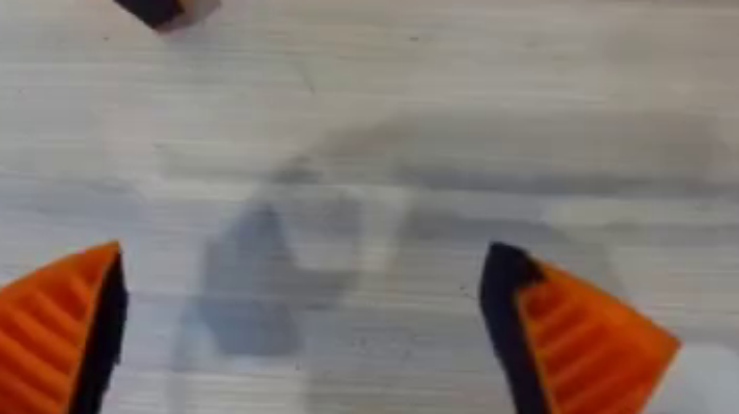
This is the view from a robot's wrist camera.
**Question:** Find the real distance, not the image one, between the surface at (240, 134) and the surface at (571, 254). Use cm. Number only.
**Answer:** 16.2

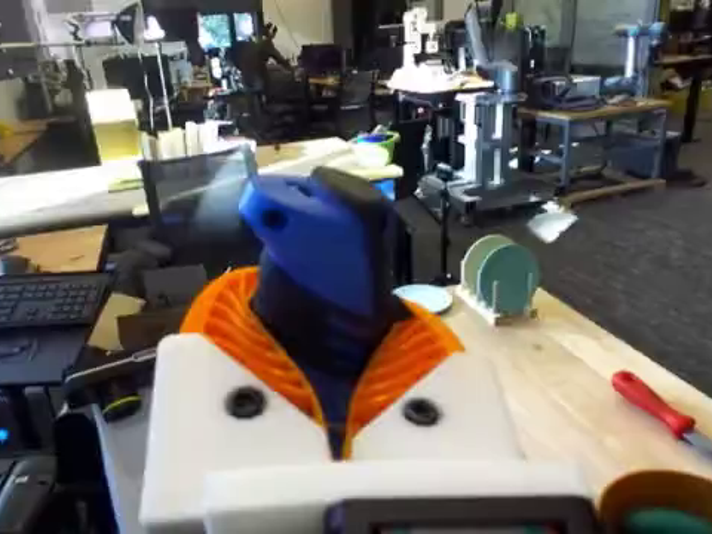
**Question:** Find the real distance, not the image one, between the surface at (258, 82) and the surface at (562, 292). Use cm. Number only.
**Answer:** 328.4

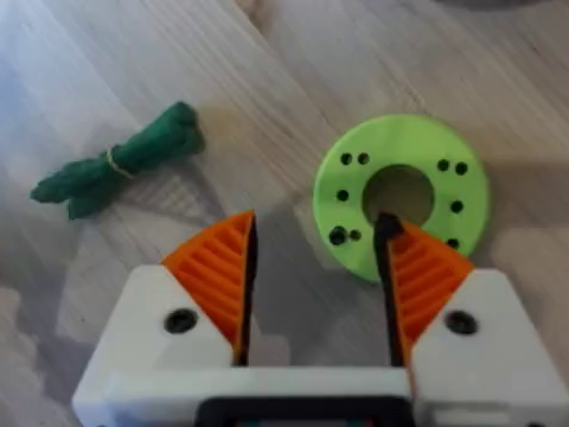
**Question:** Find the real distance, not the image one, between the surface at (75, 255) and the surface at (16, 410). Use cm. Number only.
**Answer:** 11.6

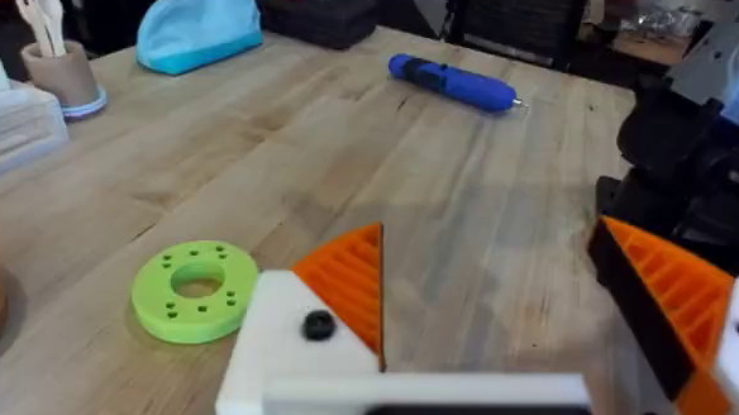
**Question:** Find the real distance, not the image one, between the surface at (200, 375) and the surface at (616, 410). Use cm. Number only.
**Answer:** 28.4

